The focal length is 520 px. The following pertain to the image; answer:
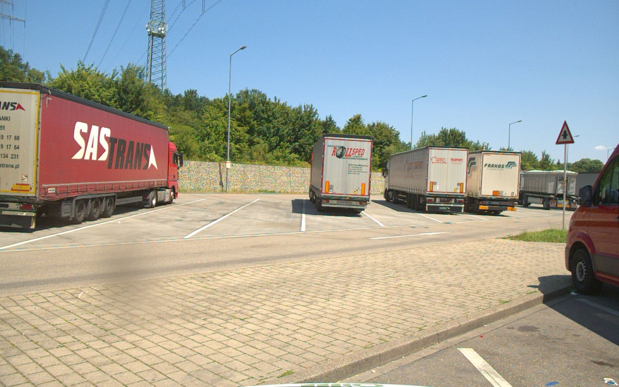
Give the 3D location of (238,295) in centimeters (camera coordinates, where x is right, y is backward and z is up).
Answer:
(-97, -664, -128)

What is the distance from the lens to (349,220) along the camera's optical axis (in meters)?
24.2

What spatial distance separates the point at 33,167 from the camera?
14.3m

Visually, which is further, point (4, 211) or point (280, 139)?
point (280, 139)

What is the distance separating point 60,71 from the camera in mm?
41809

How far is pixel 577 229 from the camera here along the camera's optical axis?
27.8ft

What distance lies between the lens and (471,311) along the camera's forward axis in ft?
20.9

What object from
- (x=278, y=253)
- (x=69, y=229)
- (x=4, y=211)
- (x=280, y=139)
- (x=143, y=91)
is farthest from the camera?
(x=280, y=139)

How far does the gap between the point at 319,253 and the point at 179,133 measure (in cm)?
4046

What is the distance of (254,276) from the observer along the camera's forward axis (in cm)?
804

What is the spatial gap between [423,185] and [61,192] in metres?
22.4

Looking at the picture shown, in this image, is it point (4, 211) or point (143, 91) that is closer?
point (4, 211)

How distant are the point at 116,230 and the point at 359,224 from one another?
10379mm

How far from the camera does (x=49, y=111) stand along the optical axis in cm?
1500

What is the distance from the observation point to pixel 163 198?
27611 mm

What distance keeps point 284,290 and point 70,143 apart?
40.0 feet

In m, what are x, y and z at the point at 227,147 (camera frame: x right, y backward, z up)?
(-8.66, -51.83, 4.08)

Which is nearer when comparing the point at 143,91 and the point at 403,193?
the point at 403,193

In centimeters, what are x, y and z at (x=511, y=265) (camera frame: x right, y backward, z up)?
(384, -1013, -139)

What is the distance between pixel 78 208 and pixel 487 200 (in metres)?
24.6

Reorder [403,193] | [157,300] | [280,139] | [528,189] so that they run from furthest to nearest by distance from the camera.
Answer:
[280,139]
[528,189]
[403,193]
[157,300]

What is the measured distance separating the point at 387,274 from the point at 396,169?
112 feet

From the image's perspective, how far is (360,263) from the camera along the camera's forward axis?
32.1ft
